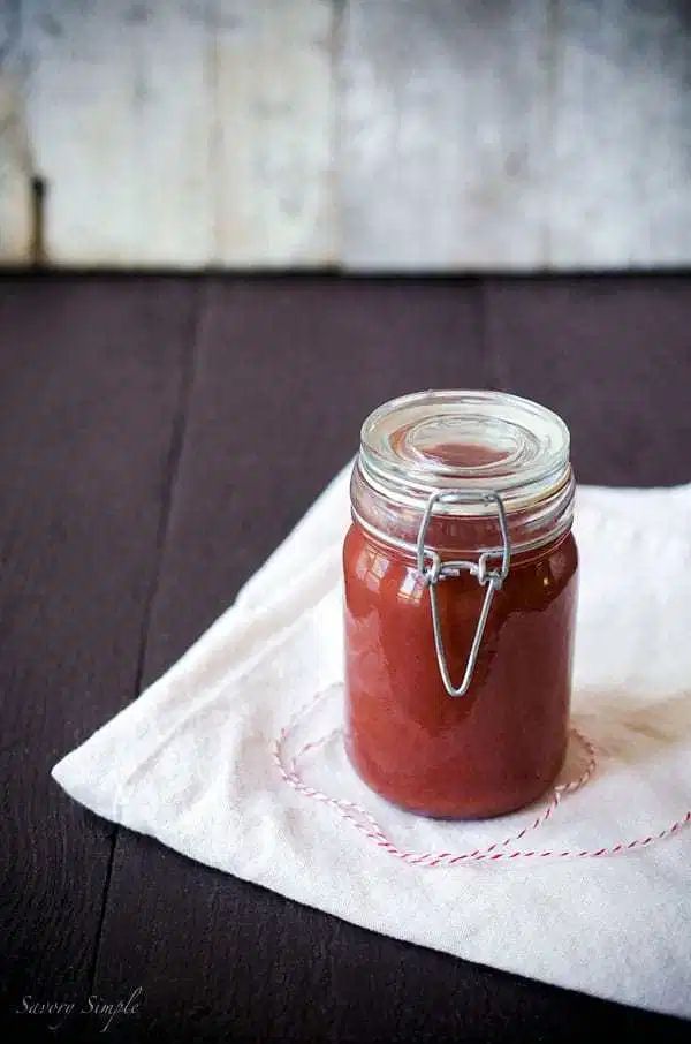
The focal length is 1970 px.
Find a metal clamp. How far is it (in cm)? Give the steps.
Pixel: (456, 570)
Endpoints: (456, 695), (465, 492)
Apparent span = √((465 − 456)² + (695 − 492)²) = 203 px
Real span ≈ 6.7 cm
Depth = focal length × real span ÷ apparent span = 1970 × 6.7 ÷ 203 = 65.0 cm
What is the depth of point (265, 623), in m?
0.80
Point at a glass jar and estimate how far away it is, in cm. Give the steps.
Pixel: (461, 602)
Endpoints: (454, 816), (464, 394)
Apparent span = √((464 − 454)² + (816 − 394)²) = 422 px
Real span ≈ 14.4 cm
Depth = focal length × real span ÷ apparent span = 1970 × 14.4 ÷ 422 = 67.2 cm
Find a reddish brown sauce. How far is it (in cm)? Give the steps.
Pixel: (498, 700)
Endpoints: (454, 524), (468, 817)
Apparent span = √((468 − 454)² + (817 − 524)²) = 293 px
Real span ≈ 10.1 cm
Depth = focal length × real span ÷ apparent span = 1970 × 10.1 ÷ 293 = 67.9 cm
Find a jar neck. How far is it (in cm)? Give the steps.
Pixel: (461, 517)
Endpoints: (352, 513), (571, 520)
Apparent span = √((571 − 352)² + (520 − 513)²) = 219 px
Real span ≈ 7.3 cm
Depth = focal length × real span ÷ apparent span = 1970 × 7.3 ÷ 219 = 65.7 cm
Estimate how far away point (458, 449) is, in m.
0.68
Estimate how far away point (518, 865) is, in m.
0.68
